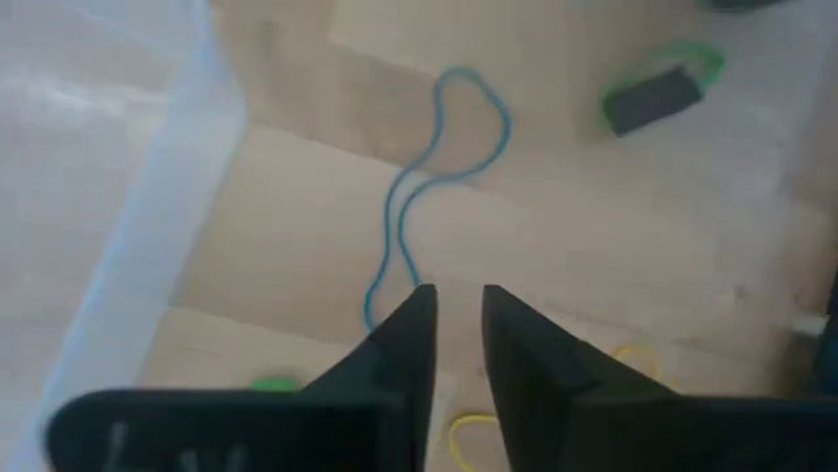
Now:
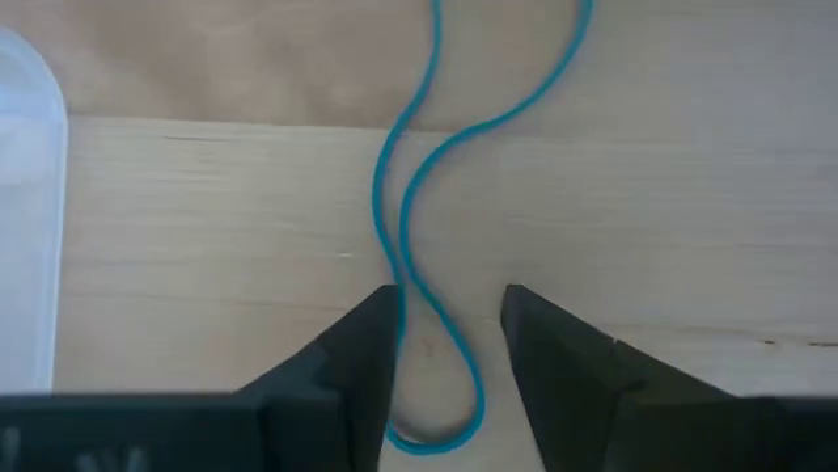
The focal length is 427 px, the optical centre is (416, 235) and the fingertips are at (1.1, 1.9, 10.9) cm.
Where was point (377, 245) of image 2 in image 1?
[382, 234]
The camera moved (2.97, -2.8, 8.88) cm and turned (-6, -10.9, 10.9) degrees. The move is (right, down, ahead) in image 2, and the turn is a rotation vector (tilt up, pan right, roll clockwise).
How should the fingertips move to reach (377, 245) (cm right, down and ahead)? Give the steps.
Match in image 1: (382, 234)
Lens distortion: small
Without the rotation = (382, 234) rotated by (6, 10.9, -10.9) degrees = (459, 188)
Parallax in x = 459 - 377 = 82 px
Pixels from centre = 459 - 416 = 43 px
Depth = (focal length * move right - pixels from centre * move ahead) / parallax = (427 * 2.97 - 43 * 8.88) / 82 = (1268.19 - 381.84) / 82 = 886.35 / 82 = 10.8 cm
Right of the camera = (x - centre x) * depth / focal length = (377 - 416) * 10.8 / 427 = -1.0 cm
Down from the camera = (y - centre y) * depth / focal length = (245 - 235) * 10.8 / 427 = 0.3 cm
Offset = (right, down, depth) - fingertips = (-1.0, 0.3, 10.8) - (1.1, 1.9, 10.9) = (-2.1, -1.6, -0.1) cm
Between the fingers? maybe
